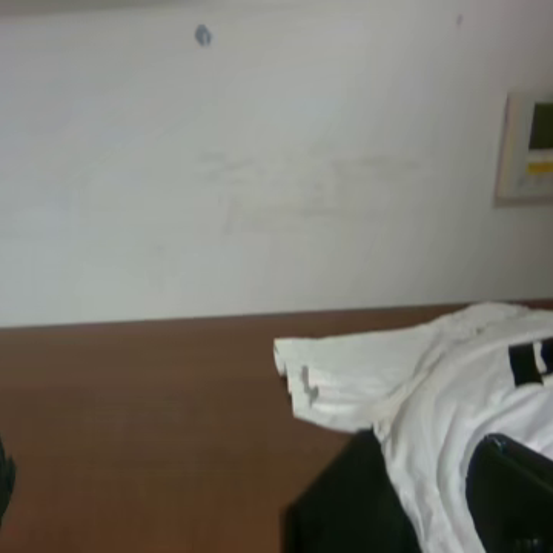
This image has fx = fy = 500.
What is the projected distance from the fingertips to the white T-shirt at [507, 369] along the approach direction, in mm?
306 millimeters

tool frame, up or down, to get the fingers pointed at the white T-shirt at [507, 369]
down

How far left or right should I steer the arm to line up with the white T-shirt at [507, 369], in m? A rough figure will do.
0.24 meters right

